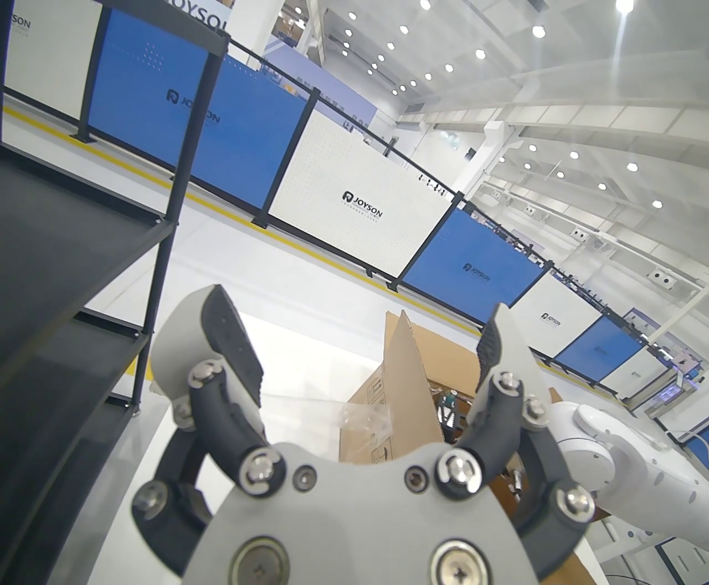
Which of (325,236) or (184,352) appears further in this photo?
(325,236)

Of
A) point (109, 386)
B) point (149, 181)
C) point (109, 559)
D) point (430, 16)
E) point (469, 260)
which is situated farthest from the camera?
point (430, 16)

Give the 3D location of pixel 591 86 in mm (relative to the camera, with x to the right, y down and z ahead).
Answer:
(3840, -3471, 4004)

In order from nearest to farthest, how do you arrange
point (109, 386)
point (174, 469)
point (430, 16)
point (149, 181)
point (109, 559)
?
point (174, 469), point (109, 559), point (109, 386), point (149, 181), point (430, 16)

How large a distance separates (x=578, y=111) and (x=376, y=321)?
5.638m

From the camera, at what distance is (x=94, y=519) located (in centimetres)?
63.2

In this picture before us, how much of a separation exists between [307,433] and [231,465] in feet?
1.494

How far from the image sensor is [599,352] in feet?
12.294

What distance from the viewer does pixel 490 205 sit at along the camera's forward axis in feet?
22.140

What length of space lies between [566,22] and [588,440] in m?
5.750

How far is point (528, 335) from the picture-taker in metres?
3.494

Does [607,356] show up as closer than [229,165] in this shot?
No

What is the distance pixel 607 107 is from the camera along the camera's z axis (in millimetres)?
4103

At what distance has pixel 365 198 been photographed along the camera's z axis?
238.2 centimetres

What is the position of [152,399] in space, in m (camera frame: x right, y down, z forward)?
(-0.760, 0.385, 0.919)

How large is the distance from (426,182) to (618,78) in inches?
170.26

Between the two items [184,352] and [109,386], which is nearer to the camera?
[184,352]

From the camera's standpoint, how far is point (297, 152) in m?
2.162

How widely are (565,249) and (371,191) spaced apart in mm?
5794

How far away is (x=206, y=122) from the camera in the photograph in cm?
201.7

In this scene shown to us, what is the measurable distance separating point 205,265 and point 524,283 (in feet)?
10.503

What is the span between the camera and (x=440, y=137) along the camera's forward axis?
631.3 cm

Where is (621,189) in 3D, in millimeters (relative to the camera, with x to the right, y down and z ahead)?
(5426, -2177, 5164)
